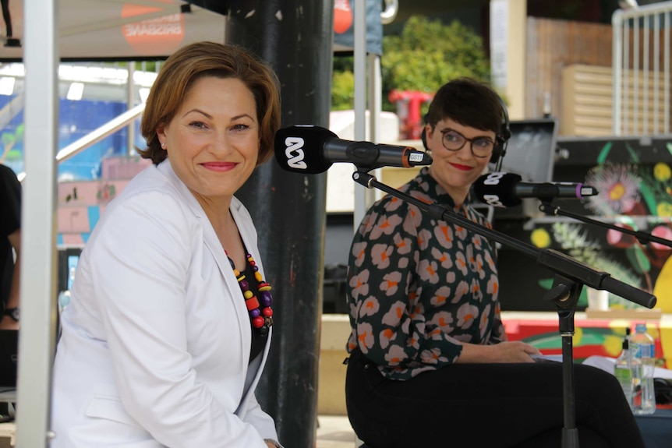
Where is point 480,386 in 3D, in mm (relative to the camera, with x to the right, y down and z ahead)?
(366, 411, 2279)

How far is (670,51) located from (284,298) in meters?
8.30

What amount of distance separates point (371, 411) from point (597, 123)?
28.4ft

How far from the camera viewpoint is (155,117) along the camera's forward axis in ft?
6.13

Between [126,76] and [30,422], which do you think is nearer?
[30,422]

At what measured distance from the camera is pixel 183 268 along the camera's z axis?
1.66 metres

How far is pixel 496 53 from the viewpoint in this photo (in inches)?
431

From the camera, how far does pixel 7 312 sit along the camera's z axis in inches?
156

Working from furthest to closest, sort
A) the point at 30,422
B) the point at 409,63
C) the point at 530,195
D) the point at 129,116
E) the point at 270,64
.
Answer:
the point at 409,63, the point at 129,116, the point at 270,64, the point at 530,195, the point at 30,422

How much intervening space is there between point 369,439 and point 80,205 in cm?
454

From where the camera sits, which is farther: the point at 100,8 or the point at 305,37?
the point at 100,8

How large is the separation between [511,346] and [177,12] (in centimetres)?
222

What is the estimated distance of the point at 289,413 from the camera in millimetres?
3125

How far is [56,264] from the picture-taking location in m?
1.51

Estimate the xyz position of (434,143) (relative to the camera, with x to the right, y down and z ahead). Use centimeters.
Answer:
(30, -24, 270)

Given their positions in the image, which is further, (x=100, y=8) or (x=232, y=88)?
(x=100, y=8)

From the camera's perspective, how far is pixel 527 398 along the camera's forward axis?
2.23 metres

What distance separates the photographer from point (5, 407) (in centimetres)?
272

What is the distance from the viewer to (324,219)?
330cm

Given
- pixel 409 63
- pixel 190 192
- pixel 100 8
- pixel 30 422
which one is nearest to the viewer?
pixel 30 422

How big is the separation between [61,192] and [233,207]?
4.78m

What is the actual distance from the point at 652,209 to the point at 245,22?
148 inches

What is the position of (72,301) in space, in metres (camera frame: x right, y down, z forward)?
(-0.50, 0.15, 1.70)
